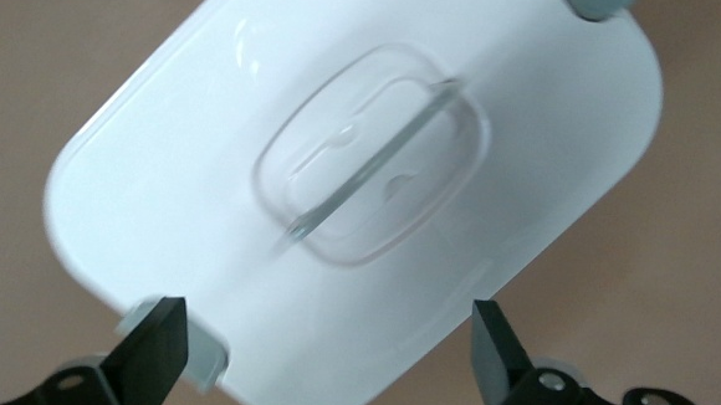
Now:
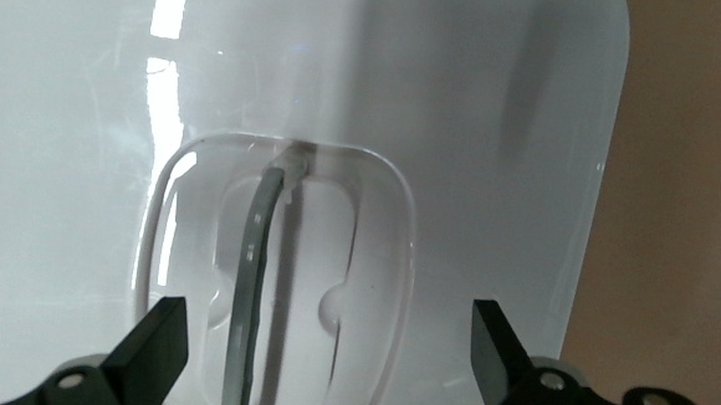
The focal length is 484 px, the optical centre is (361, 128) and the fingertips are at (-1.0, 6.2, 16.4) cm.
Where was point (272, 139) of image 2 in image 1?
[443, 72]
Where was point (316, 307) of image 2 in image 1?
[389, 179]
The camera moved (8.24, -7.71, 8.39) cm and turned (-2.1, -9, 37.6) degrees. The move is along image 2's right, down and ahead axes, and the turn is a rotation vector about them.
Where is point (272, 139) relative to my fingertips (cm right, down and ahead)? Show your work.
Same point in image 1: (443, 72)
Lens distortion: small
With the camera's turn undone = (443, 72) rotated by (2.1, 9, -37.6) degrees = (459, -12)
Shift in x = 459 - 272 = 187 px
Pixels from centre = 459 - 361 = 98 px
Depth = (focal length · move right - pixels from centre · move ahead) / shift = (484 · 8.24 - 98 · 8.39) / 187 = (3988.16 - 822.22) / 187 = 3165.94 / 187 = 16.9 cm
Right of the camera = (x - centre x) · depth / focal length = (272 - 361) · 16.9 / 484 = -3.1 cm
Down from the camera = (y - centre y) · depth / focal length = (139 - 128) · 16.9 / 484 = 0.4 cm
From the fingertips = (right, down, depth) - fingertips = (-3.1, 0.4, 16.9) - (-1.0, 6.2, 16.4) = (-2.1, -5.8, 0.5) cm
Between the fingers? no
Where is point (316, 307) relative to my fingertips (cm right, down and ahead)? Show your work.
Same point in image 1: (389, 179)
Lens distortion: small
With the camera's turn undone = (389, 179) rotated by (2.1, 9, -37.6) degrees = (482, 111)
Shift in y = 111 - 307 = -196 px
Pixels from centre = 111 - 128 = -17 px
Depth = (focal length · move down - pixels from centre · move ahead) / shift = (484 · (-7.71) - (-17) · 8.39) / (-196) = (-3731.64 - (-142.63)) / (-196) = -3589.01 / (-196) = 18.3 cm
Right of the camera = (x - centre x) · depth / focal length = (316 - 361) · 18.3 / 484 = -1.7 cm
Down from the camera = (y - centre y) · depth / focal length = (307 - 128) · 18.3 / 484 = 6.8 cm
From the fingertips = (right, down, depth) - fingertips = (-1.7, 6.8, 18.3) - (-1.0, 6.2, 16.4) = (-0.7, 0.6, 1.9) cm
Between the fingers? no
